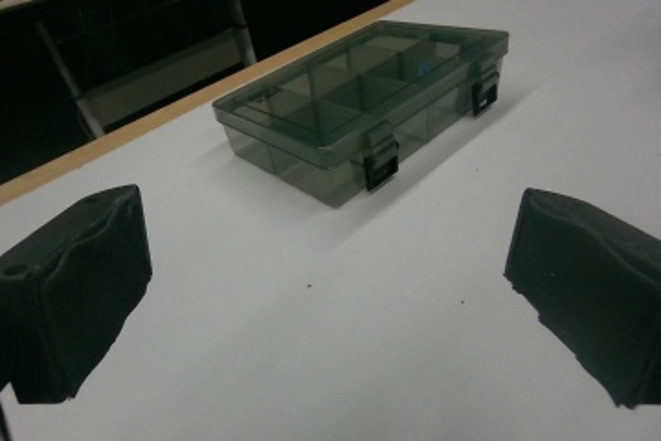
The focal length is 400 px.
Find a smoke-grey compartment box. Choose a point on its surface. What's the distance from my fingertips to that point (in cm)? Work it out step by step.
Where the fingertips would meet: pixel (318, 203), depth ≈ 10.8 cm
Smoke-grey compartment box: pixel (307, 133), depth ≈ 24.7 cm
Ahead = object depth - fingertip depth = 24.7 - 10.8 = 13.9 cm
Right of the fingertips ≈ -0.1 cm
Down from the fingertips ≈ -4.9 cm
Total distance = √(ahead² + right² + down²) = √(13.9² + (-0.1)² + (-4.9)²) = 14.7 cm
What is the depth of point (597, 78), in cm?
32.3
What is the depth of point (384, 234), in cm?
23.2
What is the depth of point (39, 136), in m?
1.49
